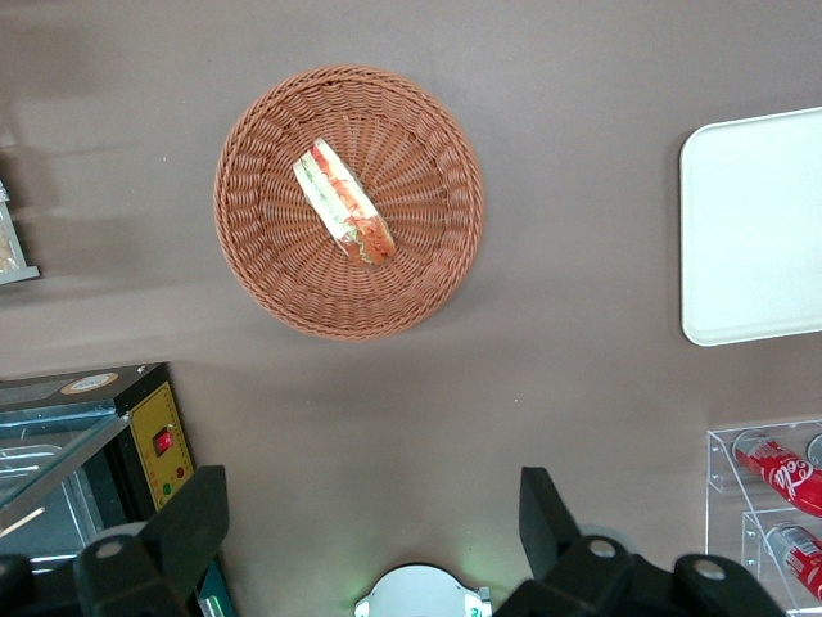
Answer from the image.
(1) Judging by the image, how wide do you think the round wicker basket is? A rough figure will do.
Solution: Roughly 11 inches.
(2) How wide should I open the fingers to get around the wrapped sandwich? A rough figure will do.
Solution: Roughly 2 inches.
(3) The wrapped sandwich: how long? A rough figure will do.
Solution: Roughly 5 inches.
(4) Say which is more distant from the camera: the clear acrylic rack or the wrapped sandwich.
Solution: The clear acrylic rack.
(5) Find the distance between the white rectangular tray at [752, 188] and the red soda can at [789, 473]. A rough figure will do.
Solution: Roughly 13 inches.
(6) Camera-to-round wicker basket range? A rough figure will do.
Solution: Roughly 22 inches.
